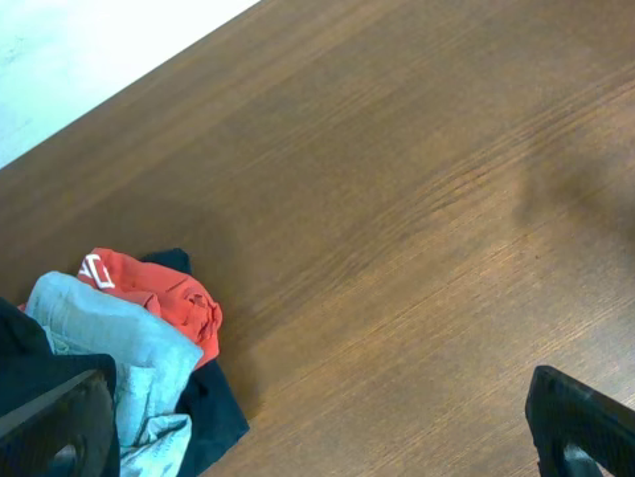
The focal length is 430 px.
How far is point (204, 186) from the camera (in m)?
0.53
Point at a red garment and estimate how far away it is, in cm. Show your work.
Pixel: (146, 284)
Endpoints: (96, 248), (216, 338)
Span in the image = sqrt((216 - 96)^2 + (338 - 248)^2) = 150 px
Real span ≈ 16.2 cm
Distance = focal length * real span / span in the image = 430 * 16.2 / 150 = 46.4 cm
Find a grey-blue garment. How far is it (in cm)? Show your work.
Pixel: (93, 323)
Endpoints: (84, 283), (184, 450)
Span in the image = sqrt((184 - 84)^2 + (450 - 283)^2) = 195 px
Real span ≈ 16.7 cm
Distance = focal length * real span / span in the image = 430 * 16.7 / 195 = 36.8 cm
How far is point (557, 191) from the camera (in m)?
0.44
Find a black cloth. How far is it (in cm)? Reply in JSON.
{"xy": [208, 403], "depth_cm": 39.2}
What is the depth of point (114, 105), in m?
0.61
